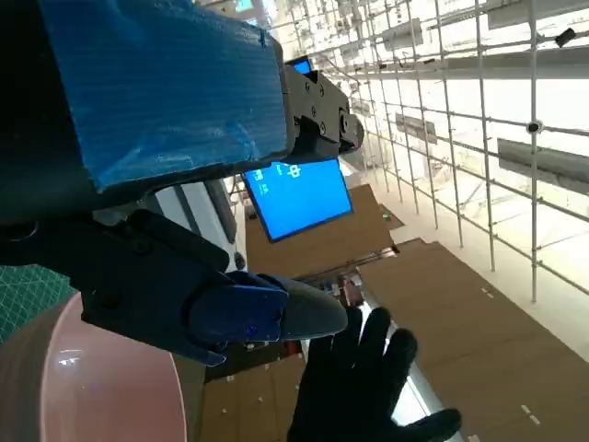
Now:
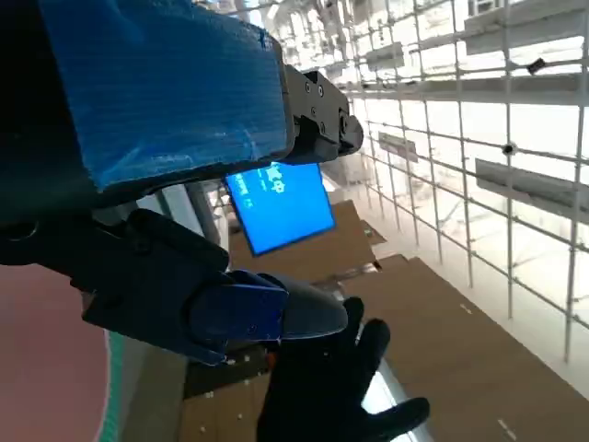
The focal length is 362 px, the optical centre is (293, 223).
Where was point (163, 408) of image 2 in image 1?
[186, 391]
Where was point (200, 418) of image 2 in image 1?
[221, 401]
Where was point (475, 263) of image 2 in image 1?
[497, 247]
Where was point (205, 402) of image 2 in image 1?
[226, 385]
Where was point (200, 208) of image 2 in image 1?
[216, 194]
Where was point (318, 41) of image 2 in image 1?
[333, 22]
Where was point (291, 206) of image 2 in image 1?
[307, 191]
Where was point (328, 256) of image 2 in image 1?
[345, 241]
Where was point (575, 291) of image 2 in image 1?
out of view
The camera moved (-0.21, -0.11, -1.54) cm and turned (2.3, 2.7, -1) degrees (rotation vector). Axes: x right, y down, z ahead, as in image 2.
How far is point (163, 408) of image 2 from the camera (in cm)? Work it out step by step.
In image 1: (186, 391)
Lens distortion: small
Without the rotation = (186, 391) rotated by (-2.3, -2.7, 1) degrees = (162, 410)
Parallax in y = 410 - 408 = 2 px, too small to triangulate
Estimated depth: about 229.6 cm
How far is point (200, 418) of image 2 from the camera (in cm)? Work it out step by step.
In image 1: (221, 401)
Lens distortion: small
Without the rotation = (221, 401) rotated by (-2.3, -2.7, 1) degrees = (198, 420)
Parallax in x = 198 - 200 = -2 px, too small to triangulate
Estimated depth: about 240.3 cm
